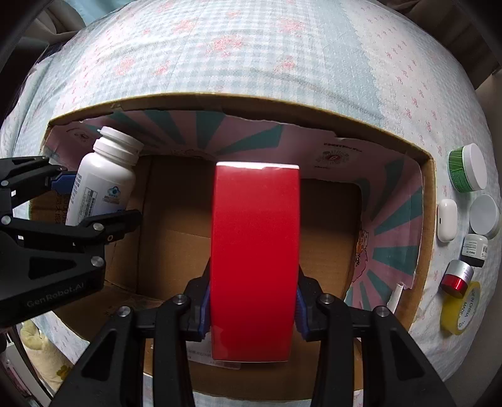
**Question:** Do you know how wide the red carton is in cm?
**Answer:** Around 4.2 cm

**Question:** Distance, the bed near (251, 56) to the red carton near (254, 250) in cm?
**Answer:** Around 22.7 cm

